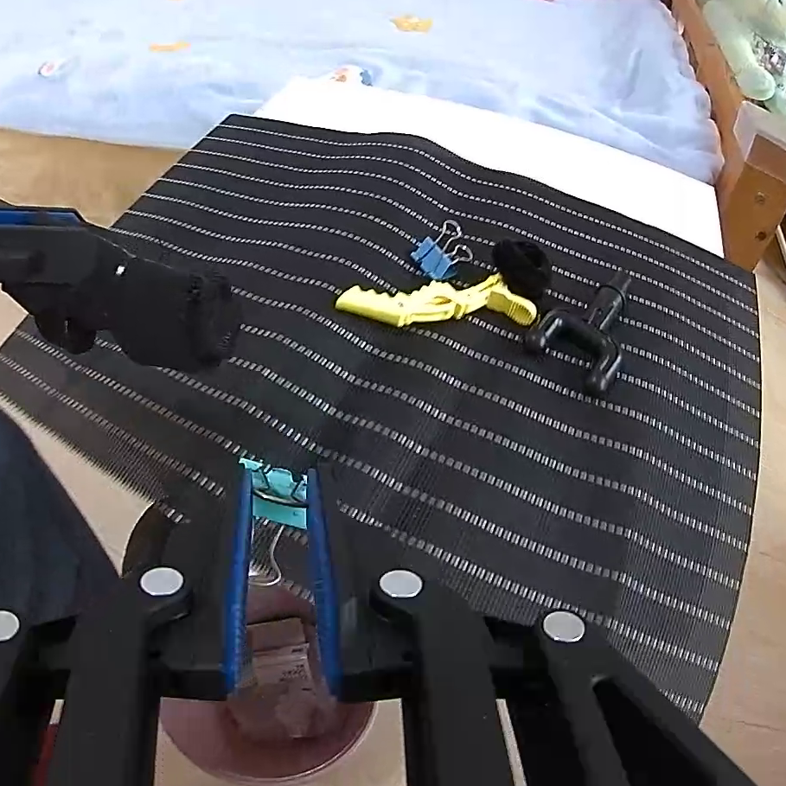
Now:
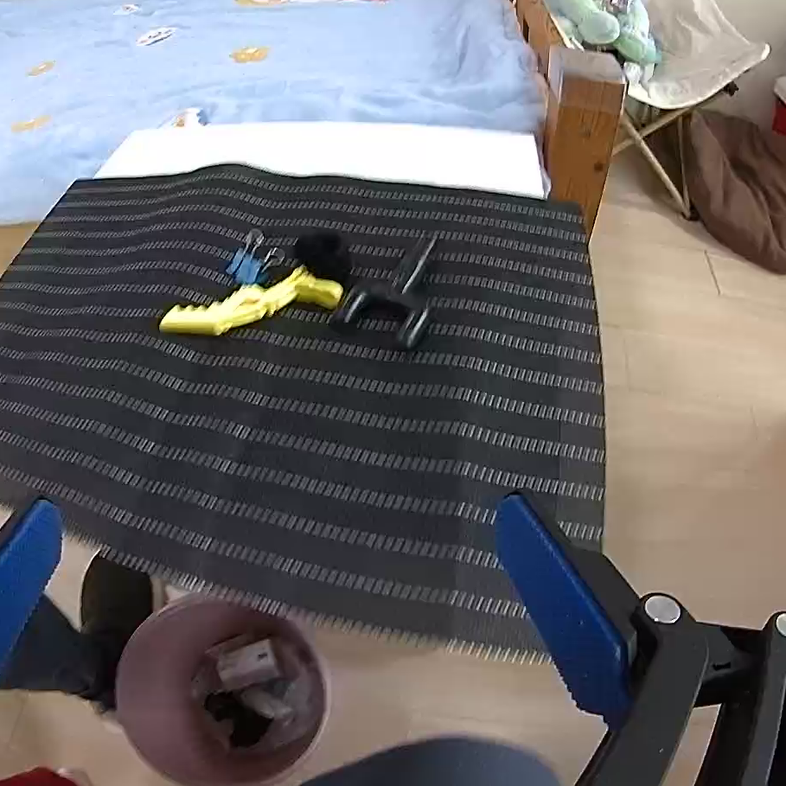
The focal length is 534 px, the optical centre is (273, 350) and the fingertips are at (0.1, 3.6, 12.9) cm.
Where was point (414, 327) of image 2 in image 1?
[608, 371]
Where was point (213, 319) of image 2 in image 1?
[398, 309]
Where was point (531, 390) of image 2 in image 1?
[699, 464]
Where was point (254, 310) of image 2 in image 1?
[444, 310]
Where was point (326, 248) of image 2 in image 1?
[528, 261]
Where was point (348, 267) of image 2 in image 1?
[546, 286]
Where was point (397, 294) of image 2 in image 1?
[593, 329]
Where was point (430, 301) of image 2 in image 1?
[619, 344]
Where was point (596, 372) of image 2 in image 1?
[754, 457]
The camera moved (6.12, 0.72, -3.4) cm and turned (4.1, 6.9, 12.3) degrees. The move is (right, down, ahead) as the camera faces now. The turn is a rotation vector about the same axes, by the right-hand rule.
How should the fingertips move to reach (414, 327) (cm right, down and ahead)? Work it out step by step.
Same point in image 1: (608, 371)
Lens distortion: too large to triangulate
Depth ≈ 27.5 cm
Right of the camera = (x - centre x) * depth / focal length = (414 - 273) * 27.5 / 534 = 7.3 cm
Down from the camera = (y - centre y) * depth / focal length = (327 - 350) * 27.5 / 534 = -1.2 cm
From the fingertips = (right, down, depth) - fingertips = (7.3, -1.2, 27.5) - (0.1, 3.6, 12.9) = (7.2, -4.8, 14.6) cm
Between the fingers? no
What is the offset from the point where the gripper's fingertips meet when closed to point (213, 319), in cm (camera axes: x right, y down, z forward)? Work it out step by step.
Same point in image 1: (398, 309)
Lens distortion: small
Corrected for the turn = (398, 309) rotated by (-4.1, -6.9, -12.3) degrees = (325, 329)
Shift in x = 325 - 213 = 112 px
Pixels from centre = 325 - 273 = 52 px
Depth = (focal length * move right - pixels from centre * move ahead) / shift = (534 * 6.12 - 52 * (-3.4)) / 112 = (3268.08 - (-176.8)) / 112 = 3444.88 / 112 = 30.8 cm
Right of the camera = (x - centre x) * depth / focal length = (213 - 273) * 30.8 / 534 = -3.5 cm
Down from the camera = (y - centre y) * depth / focal length = (319 - 350) * 30.8 / 534 = -1.8 cm
From the fingertips = (right, down, depth) - fingertips = (-3.5, -1.8, 30.8) - (0.1, 3.6, 12.9) = (-3.6, -5.4, 17.9) cm
Between the fingers? no
